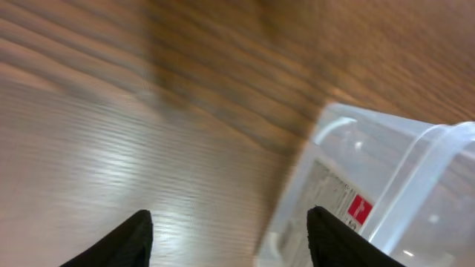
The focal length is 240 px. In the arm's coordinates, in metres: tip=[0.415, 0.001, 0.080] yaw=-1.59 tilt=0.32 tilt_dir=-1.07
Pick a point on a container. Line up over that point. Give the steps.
Container: pixel (384, 167)
Going straight down, the gripper lands at: (204, 146)
Offset right in the image ≈ 0.172 m
Offset up in the image ≈ -0.037 m
Image right, in the arm's axes = (cos(yaw), sin(yaw)) = (cos(-1.59), sin(-1.59)) = (-0.019, -1.000)
Image up, in the arm's axes = (-sin(yaw), cos(yaw)) = (1.000, -0.019)
Move = offset right · image right + offset up · image up = 0.172 · (-0.019, -1.000) + (-0.037) · (1.000, -0.019) = (-0.040, -0.171) m
Target = tip + move = (0.415, 0.001) + (-0.040, -0.171) = (0.375, -0.170) m
Length of the move = √((-0.040)² + (-0.171)²) = 0.176 m
Already lined up (within 0.02 m)? 0.176 ≥ 0.02, so no
